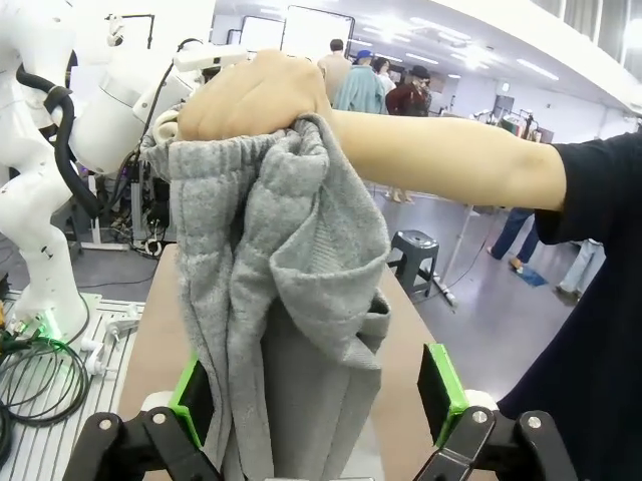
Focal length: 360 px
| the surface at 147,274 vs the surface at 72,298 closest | the surface at 72,298 |
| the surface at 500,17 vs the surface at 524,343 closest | the surface at 524,343 |
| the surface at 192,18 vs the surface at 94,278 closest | the surface at 94,278 |
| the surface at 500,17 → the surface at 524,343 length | 3.77 meters |
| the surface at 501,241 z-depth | 3.20 meters |
